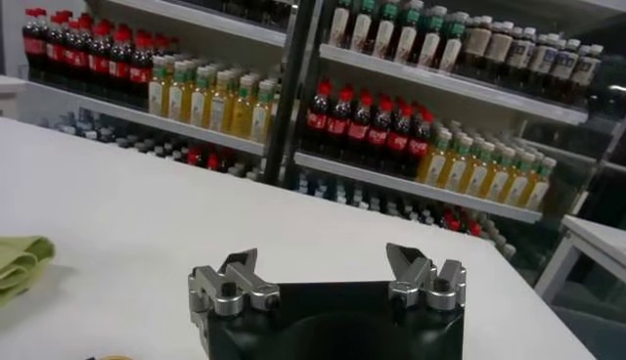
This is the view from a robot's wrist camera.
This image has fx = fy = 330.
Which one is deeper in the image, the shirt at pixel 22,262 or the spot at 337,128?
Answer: spot at 337,128
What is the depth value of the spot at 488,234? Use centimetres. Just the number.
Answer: 129.6
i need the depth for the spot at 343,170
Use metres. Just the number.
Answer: 1.117
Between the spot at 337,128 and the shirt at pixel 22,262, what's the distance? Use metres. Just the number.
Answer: 0.916
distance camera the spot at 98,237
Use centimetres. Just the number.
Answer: 37.4
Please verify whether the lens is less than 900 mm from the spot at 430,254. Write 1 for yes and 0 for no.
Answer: 1
